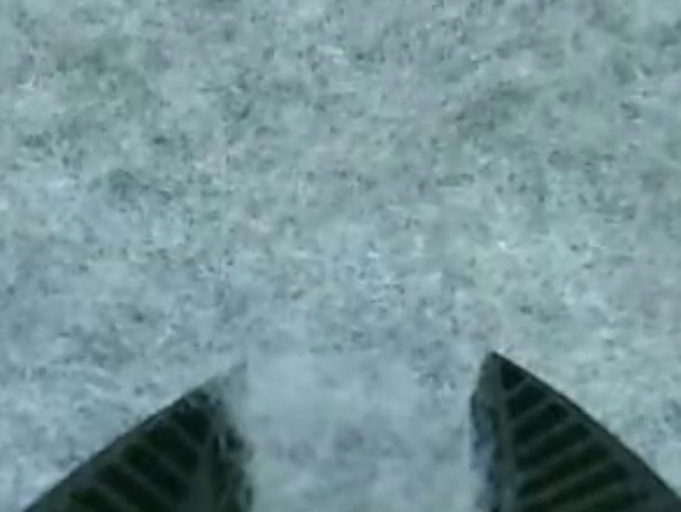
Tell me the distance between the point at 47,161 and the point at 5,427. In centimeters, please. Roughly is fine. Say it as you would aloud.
Three centimetres

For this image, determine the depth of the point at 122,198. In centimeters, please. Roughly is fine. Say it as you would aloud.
Thirteen centimetres

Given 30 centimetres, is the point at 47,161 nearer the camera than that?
Yes

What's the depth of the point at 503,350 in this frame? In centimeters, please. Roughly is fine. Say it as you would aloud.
Thirteen centimetres

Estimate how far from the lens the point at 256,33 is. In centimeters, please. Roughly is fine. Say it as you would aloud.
Thirteen centimetres

